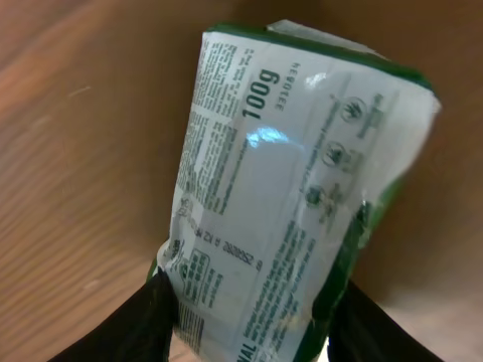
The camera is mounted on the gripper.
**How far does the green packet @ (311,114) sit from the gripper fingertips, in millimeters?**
Around 57 mm.

